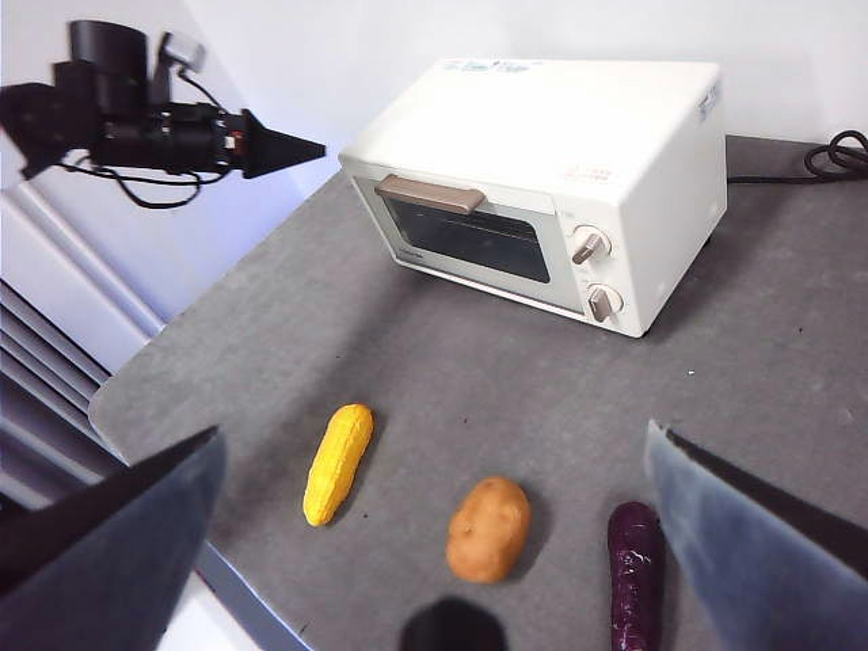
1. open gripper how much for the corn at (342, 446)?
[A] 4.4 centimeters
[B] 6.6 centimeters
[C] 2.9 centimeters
A
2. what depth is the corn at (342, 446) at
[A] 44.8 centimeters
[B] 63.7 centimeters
B
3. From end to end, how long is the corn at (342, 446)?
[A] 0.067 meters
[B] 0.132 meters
B
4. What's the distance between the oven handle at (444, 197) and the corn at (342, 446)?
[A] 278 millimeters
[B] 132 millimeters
A
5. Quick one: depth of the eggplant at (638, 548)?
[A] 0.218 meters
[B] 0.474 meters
B
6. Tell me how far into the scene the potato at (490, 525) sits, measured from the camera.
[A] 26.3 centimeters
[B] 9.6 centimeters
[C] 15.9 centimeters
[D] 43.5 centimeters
B
